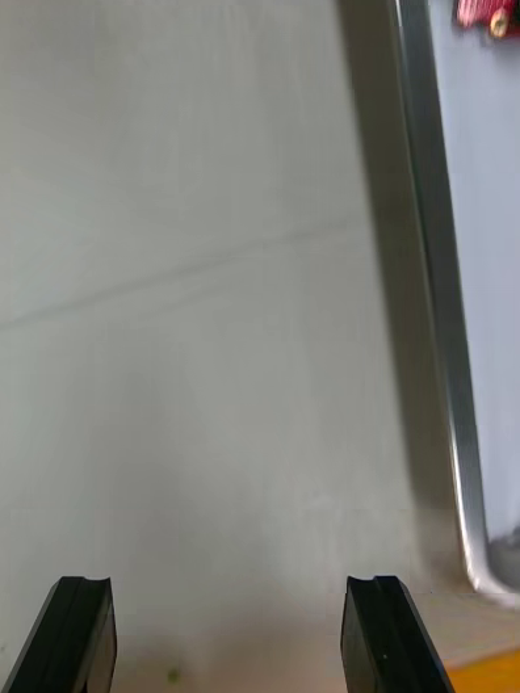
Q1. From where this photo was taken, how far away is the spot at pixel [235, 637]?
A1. About 24 cm

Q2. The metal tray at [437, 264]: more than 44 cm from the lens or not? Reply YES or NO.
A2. NO

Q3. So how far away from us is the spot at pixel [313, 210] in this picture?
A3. About 20 cm

